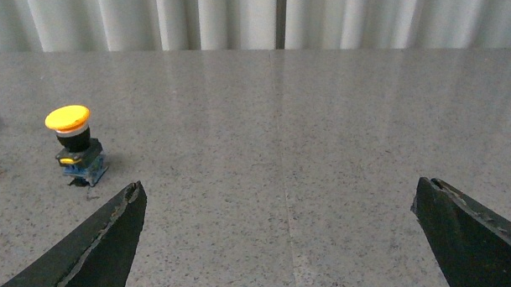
1. How far ahead along the tool axis is the yellow cap at 68,117 from the TCP? Report lengths in centimetres. Roughly is fine. Reply in plain English.
About 19cm along the axis.
2. How far does the yellow cap at 68,117 sit to either side of the jaws? Report lengths in centimetres. Roughly is fine. Reply in plain English.
I'd say 17cm to the left.
